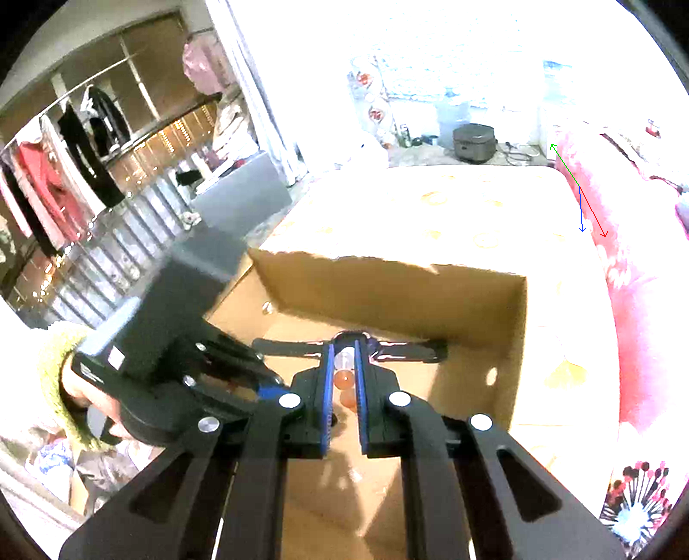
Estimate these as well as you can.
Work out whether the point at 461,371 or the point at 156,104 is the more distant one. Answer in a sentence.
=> Comparing the point at 156,104 and the point at 461,371, the more distant object is the point at 156,104.
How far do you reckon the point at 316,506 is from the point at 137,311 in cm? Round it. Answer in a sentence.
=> The segment joining the point at 316,506 and the point at 137,311 has a length of 22 centimeters.
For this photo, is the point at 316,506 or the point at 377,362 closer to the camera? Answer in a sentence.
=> Of the point at 316,506 and the point at 377,362, the camera is closer to the point at 316,506.
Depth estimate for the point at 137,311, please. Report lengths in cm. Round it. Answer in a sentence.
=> The point at 137,311 sits 9 centimeters from the camera.
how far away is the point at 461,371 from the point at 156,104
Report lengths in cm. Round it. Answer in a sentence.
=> The 3D distance between the point at 156,104 and the point at 461,371 comes to 300 centimeters.
